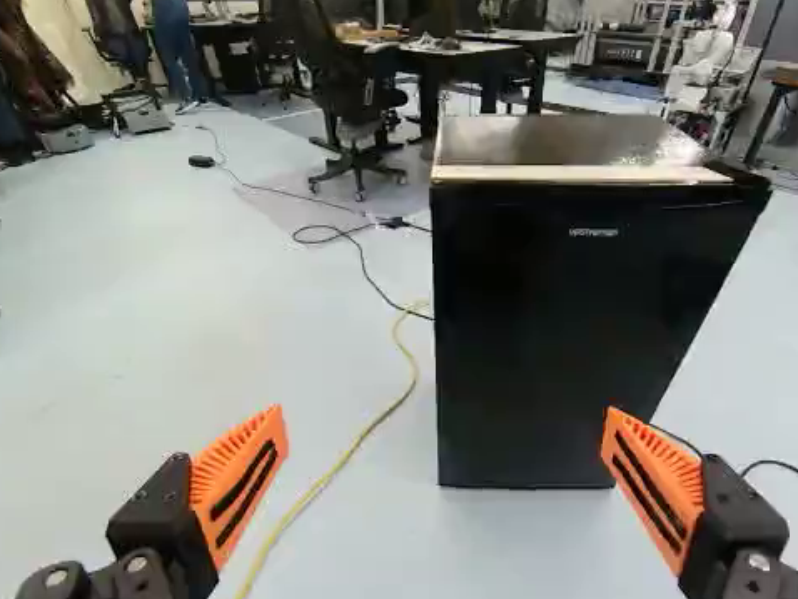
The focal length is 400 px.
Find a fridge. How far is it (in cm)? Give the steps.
Position in the image: (588, 336)
Opposite edges: (433, 300), (715, 300)
Size in the image = 715 - 433 = 282 px
Real size ≈ 45.1 cm
Depth = focal length * real size / size in the image = 400 * 45.1 / 282 = 64.0 cm
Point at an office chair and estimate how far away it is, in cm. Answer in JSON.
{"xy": [348, 107], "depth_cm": 205.5}
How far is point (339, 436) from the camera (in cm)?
115.6
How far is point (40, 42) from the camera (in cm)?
313.3
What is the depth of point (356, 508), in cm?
99.3
